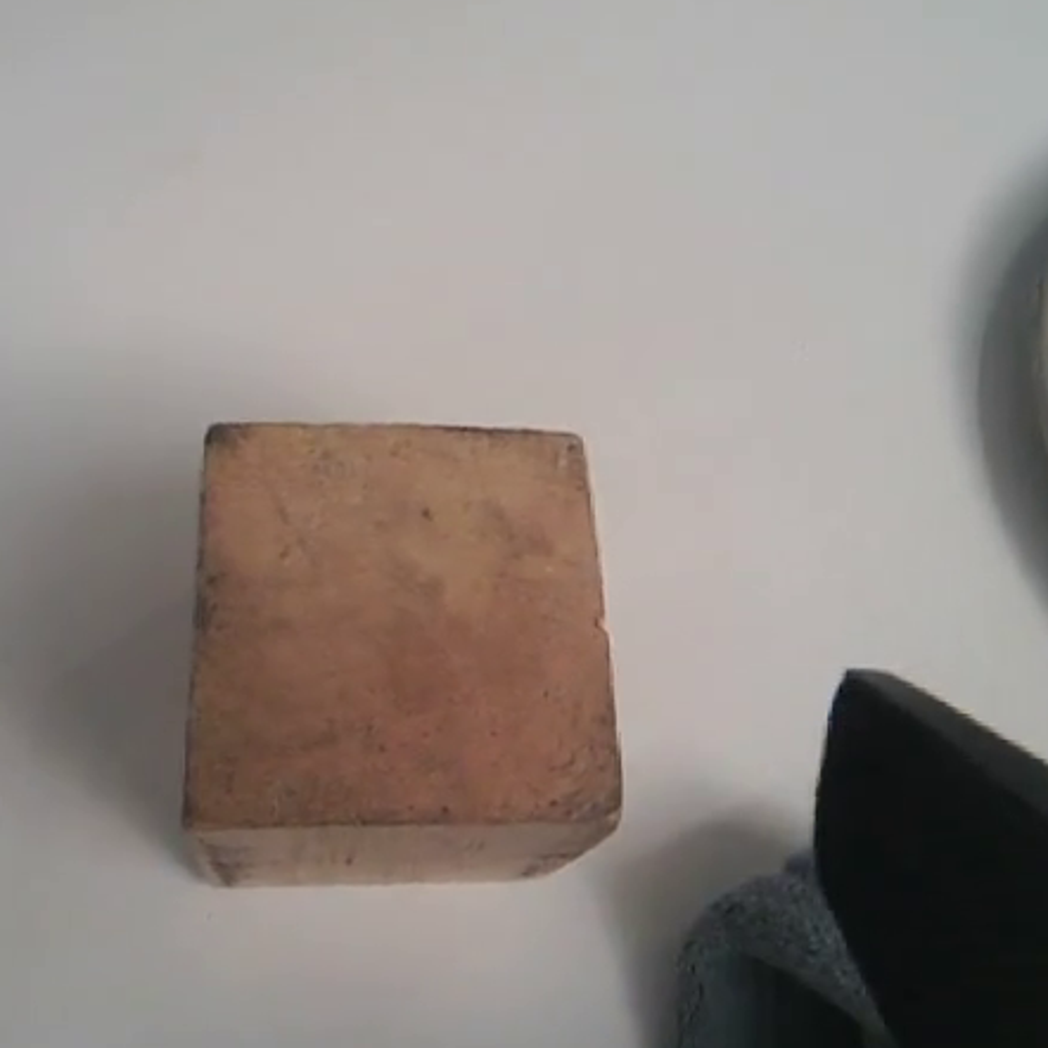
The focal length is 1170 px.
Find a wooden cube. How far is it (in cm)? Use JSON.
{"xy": [397, 638], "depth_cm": 21.9}
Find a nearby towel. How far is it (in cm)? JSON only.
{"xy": [736, 997], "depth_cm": 25.1}
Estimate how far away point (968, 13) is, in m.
0.41
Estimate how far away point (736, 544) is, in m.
0.32
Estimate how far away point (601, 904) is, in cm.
27.8
